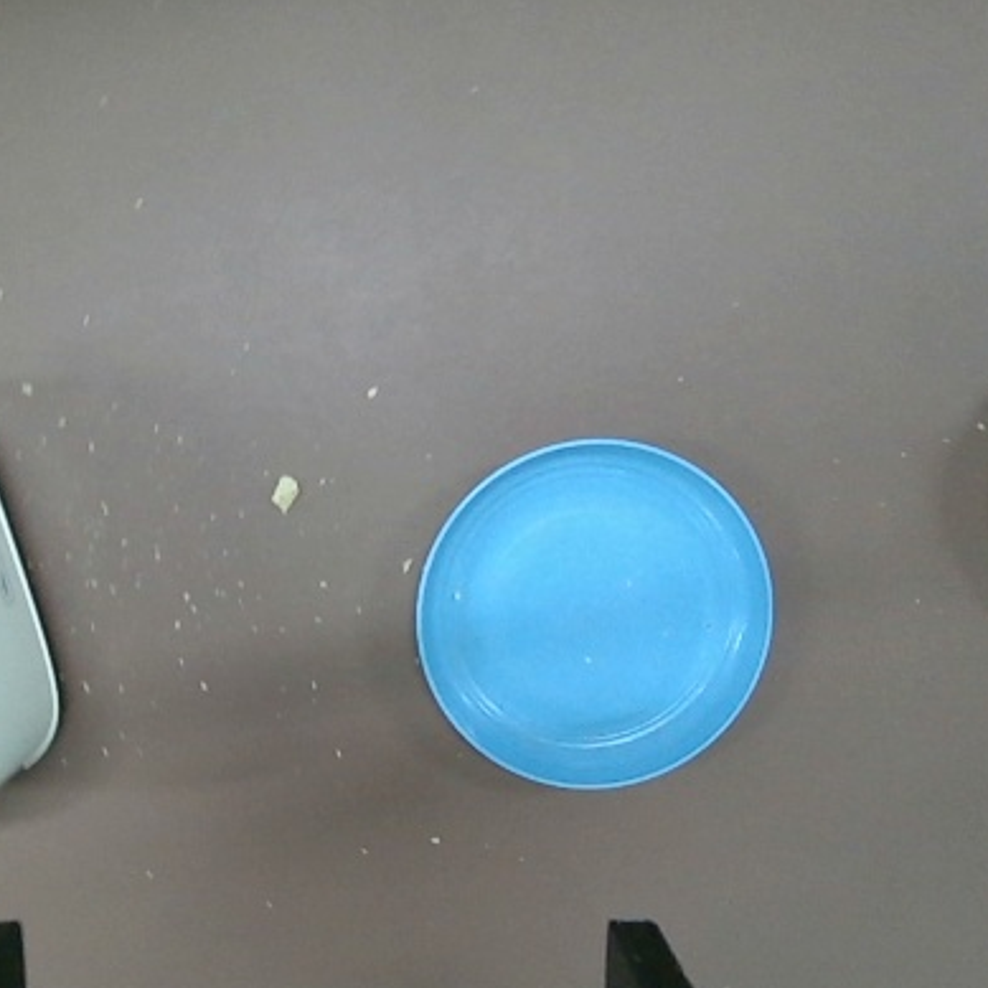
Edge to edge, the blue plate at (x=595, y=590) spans 19.8 cm.
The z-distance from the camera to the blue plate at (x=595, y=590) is 56.3 cm.
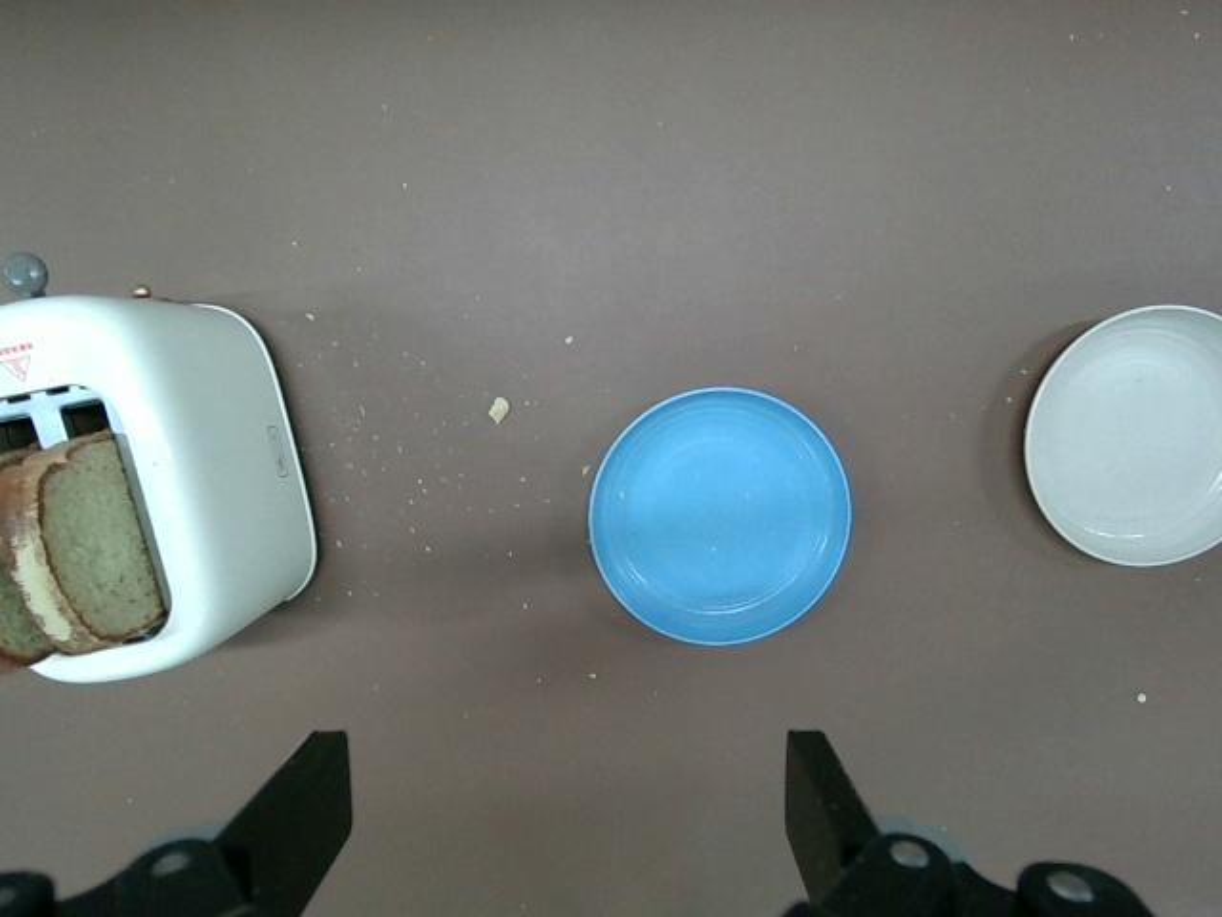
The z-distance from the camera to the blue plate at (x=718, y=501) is 57.4 cm.
